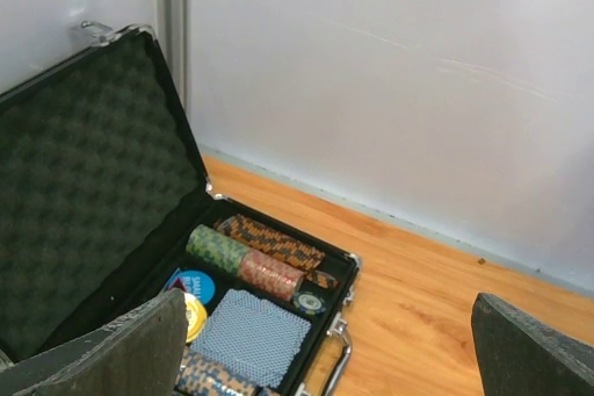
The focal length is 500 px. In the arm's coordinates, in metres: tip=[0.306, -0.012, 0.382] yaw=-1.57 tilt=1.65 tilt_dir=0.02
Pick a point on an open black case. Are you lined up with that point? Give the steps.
Open black case: at (31, 194)
Going straight down, the gripper lands: below the picture
Offset right in the picture ~ -0.221 m
Offset up in the picture ~ 0.235 m
Picture right, in the arm's axes = (cos(yaw), sin(yaw)) = (cos(-1.57), sin(-1.57)) = (0.001, -1.000)
Picture up, in the arm's axes = (-sin(yaw), cos(yaw)) = (1.000, 0.001)
Move = offset right * picture right + offset up * picture up = -0.221 * (0.001, -1.000) + 0.235 * (1.000, 0.001) = (0.235, 0.221) m
Goal = tip + move = (0.306, -0.012) + (0.235, 0.221) = (0.541, 0.209) m
Length of the move = sqrt(0.235**2 + 0.221**2) = 0.323 m
Lined up (within 0.02 m)? 0.323 >= 0.02, so no
